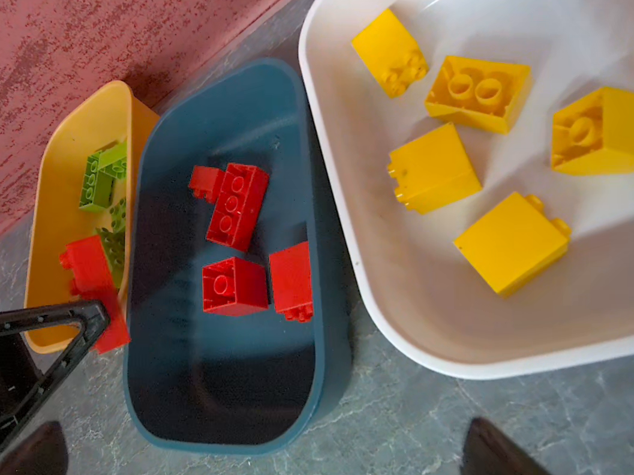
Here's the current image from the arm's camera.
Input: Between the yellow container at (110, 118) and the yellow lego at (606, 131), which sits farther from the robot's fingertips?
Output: the yellow container
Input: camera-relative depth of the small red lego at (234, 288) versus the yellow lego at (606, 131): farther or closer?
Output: farther
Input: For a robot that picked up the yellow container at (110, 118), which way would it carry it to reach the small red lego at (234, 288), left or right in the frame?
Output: right
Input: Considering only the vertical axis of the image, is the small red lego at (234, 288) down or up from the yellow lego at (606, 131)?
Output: down
